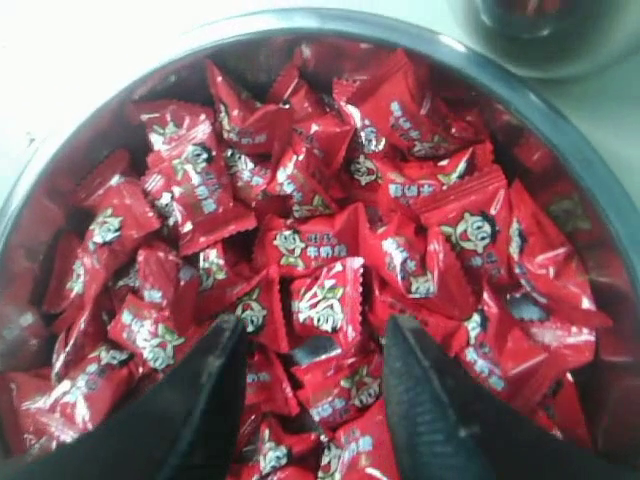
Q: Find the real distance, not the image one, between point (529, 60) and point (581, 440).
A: 4.3 inches.
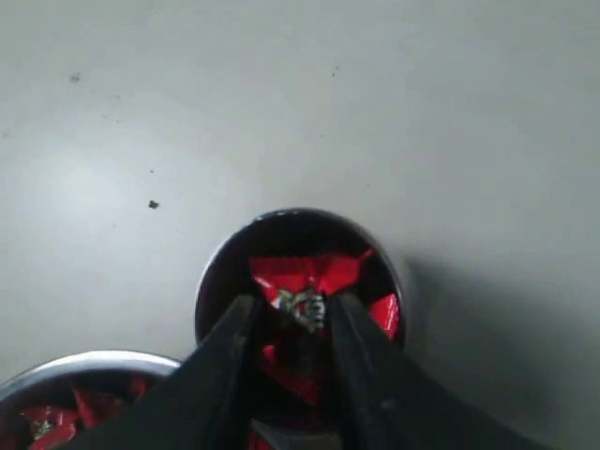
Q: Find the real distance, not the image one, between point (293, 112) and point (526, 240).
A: 5.0 inches.
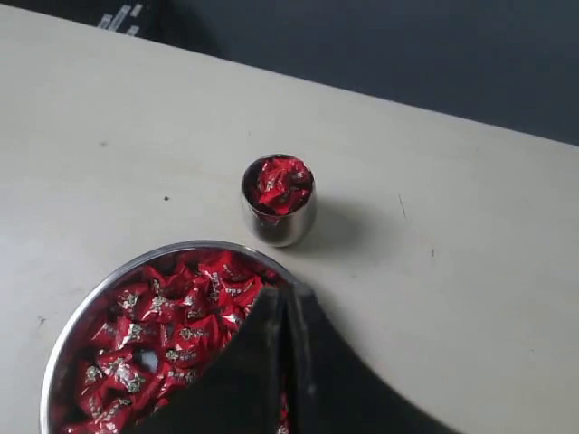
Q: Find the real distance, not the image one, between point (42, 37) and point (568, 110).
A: 34.2 inches.
